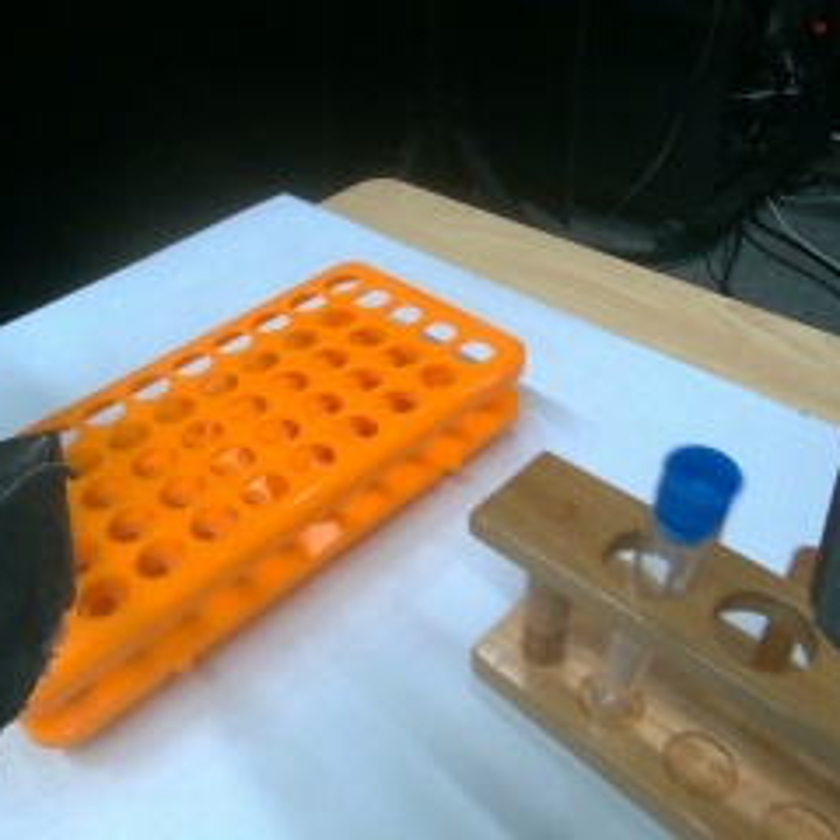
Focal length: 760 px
Let me know the length of the blue cap at 701,477. I need it in cm. Return JSON.
=> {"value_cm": 2.1}
